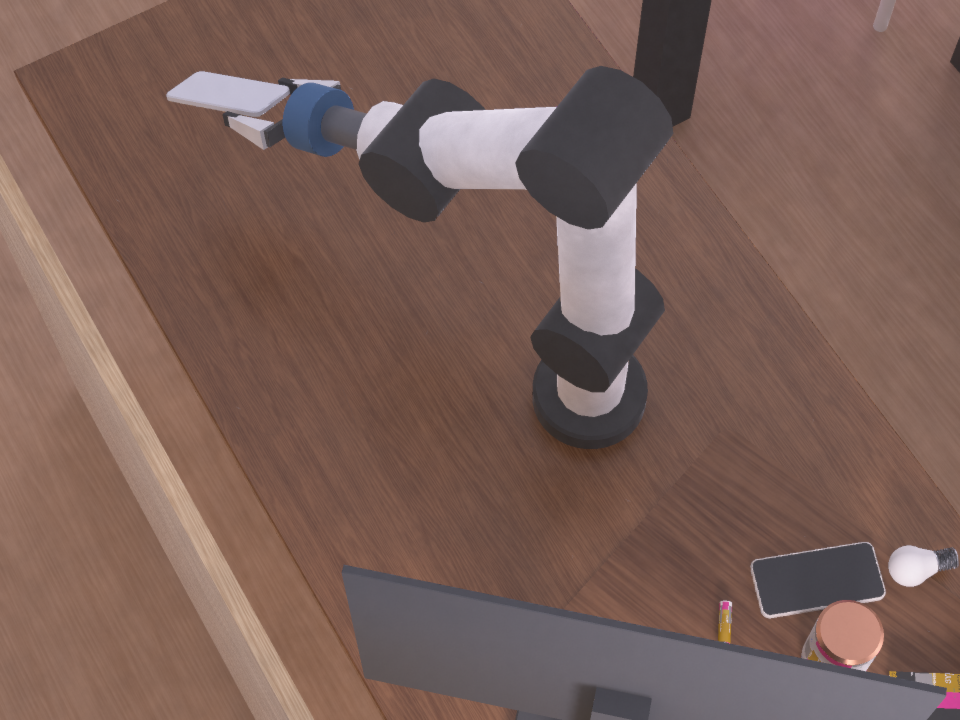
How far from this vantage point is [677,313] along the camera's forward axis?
2.25 meters

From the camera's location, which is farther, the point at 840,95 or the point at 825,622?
the point at 840,95

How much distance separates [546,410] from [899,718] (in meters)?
0.66

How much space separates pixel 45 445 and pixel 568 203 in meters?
1.71

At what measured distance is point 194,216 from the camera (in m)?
2.31

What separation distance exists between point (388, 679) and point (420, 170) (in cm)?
54.1

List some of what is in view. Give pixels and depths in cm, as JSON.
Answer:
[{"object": "bulb", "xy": [920, 564], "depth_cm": 204.9}]

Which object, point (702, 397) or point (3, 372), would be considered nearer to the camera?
point (702, 397)

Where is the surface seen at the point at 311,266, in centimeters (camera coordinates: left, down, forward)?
(21.6, -12.0, 228.1)

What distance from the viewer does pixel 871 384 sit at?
3206 mm

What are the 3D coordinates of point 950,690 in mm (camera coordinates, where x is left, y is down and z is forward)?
(-528, 371, 1998)

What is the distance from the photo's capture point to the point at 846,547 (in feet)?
6.88

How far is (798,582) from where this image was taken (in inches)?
81.87

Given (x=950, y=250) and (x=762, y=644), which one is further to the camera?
(x=950, y=250)

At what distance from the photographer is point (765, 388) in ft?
7.22

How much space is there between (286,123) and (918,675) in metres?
0.95

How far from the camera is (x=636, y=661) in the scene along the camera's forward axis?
5.422 ft

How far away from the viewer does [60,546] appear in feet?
10.09
